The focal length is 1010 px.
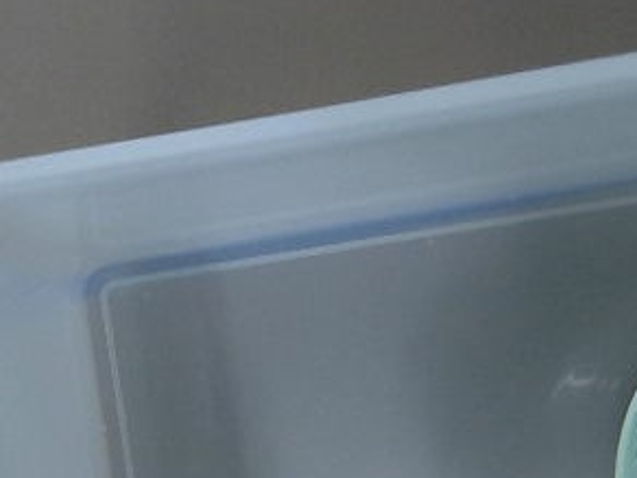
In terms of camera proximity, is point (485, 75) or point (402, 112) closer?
point (402, 112)

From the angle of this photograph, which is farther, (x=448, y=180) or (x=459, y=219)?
(x=459, y=219)

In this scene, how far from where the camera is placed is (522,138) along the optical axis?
9.46 inches

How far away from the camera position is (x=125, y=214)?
0.25 metres

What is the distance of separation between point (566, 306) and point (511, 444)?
0.04 metres

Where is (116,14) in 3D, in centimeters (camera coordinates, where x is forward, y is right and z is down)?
(30.5, -6.0, -6.6)

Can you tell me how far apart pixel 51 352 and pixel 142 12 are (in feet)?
0.34

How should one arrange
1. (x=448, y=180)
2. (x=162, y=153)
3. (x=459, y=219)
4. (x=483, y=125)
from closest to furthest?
1. (x=162, y=153)
2. (x=483, y=125)
3. (x=448, y=180)
4. (x=459, y=219)

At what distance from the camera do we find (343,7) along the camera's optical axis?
0.30m

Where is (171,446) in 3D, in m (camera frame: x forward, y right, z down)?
(0.290, -0.043, 0.060)

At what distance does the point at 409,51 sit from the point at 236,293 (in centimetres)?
8.5

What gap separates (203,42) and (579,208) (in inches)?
4.63

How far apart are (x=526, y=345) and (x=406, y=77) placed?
3.30 inches

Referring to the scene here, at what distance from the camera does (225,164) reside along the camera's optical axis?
0.694ft

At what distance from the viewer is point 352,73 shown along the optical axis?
0.989 ft

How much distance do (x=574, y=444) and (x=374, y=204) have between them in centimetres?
8.8

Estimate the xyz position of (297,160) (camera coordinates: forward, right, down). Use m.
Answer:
(0.218, -0.005, -0.016)

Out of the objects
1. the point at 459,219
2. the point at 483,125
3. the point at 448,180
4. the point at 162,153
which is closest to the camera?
the point at 162,153

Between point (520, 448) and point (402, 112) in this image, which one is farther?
point (520, 448)

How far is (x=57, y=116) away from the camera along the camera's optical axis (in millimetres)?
302

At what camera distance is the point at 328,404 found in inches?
11.44

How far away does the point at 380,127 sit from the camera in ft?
0.68

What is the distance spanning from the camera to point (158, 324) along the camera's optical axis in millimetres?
294
